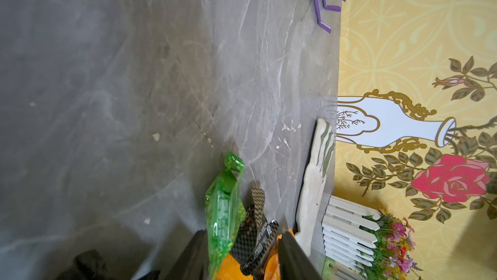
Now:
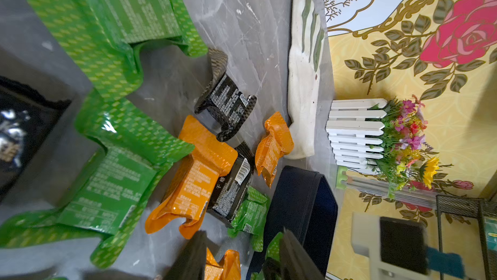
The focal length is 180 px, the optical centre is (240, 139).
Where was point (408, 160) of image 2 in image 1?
[395, 278]
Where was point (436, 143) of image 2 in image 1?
[421, 261]
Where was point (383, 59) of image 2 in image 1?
[380, 174]
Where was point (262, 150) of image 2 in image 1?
[271, 266]
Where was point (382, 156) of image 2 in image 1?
[371, 265]
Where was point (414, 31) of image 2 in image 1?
[408, 163]
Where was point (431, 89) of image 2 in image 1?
[419, 212]
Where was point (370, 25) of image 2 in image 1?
[372, 145]
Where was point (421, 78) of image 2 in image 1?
[412, 200]
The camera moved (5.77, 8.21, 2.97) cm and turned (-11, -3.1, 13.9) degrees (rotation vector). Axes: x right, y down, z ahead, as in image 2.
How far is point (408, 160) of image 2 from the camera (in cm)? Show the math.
Match in image 1: (395, 278)
Lens distortion: small, but non-square pixels can throw off triangulation
Depth ≈ 42.9 cm
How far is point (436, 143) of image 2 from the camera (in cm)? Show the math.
Match in image 1: (421, 261)
Lens distortion: small, but non-square pixels can throw off triangulation
Depth ≈ 52.0 cm
